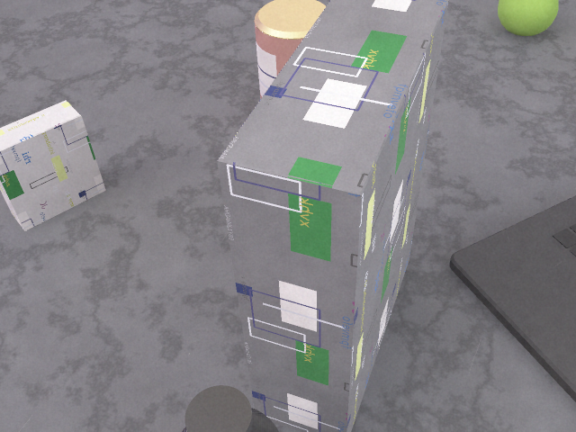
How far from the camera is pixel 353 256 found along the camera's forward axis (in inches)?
11.16

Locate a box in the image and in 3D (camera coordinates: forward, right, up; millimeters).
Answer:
(43, 164), at (540, -204, 43)

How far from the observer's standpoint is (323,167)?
0.875ft

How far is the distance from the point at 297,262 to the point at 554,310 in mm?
263

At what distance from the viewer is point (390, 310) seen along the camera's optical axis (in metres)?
0.478

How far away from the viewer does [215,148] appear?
638mm

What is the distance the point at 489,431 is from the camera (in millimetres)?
422

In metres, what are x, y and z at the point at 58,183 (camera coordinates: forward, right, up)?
(0.561, -0.198, 0.028)

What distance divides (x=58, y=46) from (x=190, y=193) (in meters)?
0.326

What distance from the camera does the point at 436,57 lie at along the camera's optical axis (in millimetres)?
377

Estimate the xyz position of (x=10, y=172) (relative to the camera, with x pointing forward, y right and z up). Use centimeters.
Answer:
(52.4, -22.5, 3.5)

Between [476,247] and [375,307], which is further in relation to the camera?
[476,247]

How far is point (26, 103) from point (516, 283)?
53.3 centimetres

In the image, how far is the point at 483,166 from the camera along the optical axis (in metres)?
0.604

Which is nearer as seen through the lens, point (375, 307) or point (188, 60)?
point (375, 307)

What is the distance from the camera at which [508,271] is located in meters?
0.500

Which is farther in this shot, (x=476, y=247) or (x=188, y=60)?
(x=188, y=60)

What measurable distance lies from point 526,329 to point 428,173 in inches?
7.46
